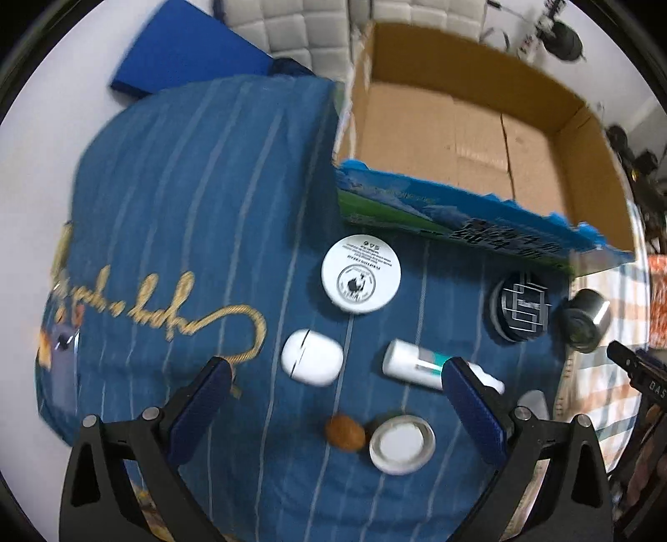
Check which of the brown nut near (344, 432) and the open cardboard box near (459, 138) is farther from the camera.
That would be the open cardboard box.
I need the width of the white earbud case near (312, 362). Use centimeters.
Roughly 6 cm.
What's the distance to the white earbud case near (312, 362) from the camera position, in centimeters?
It's 23 cm away.
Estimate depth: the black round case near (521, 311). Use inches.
9 in.
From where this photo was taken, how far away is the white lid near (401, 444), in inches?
It's roughly 8 in from the lens.
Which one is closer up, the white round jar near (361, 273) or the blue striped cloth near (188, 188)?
I'd say the white round jar.
